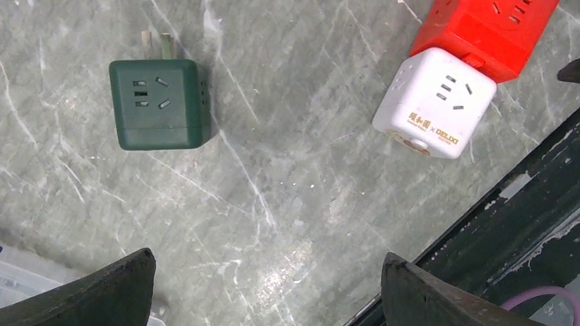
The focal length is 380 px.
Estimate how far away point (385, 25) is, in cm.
29.1
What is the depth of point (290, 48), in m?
0.293
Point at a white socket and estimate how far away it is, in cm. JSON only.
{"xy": [438, 97], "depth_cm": 25.0}
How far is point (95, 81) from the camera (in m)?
0.293
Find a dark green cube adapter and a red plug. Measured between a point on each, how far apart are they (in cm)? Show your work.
Dark green cube adapter: at (158, 87), depth ≈ 24.3 cm
Red plug: at (488, 31), depth ≈ 23.4 cm
Offset across the image ≈ 21.0 cm
Depth offset = 24.3 - 23.4 = 0.9 cm
Total distance = √(offset across the image² + depth offset²) = √(21.0² + 0.9²) = 21.0 cm
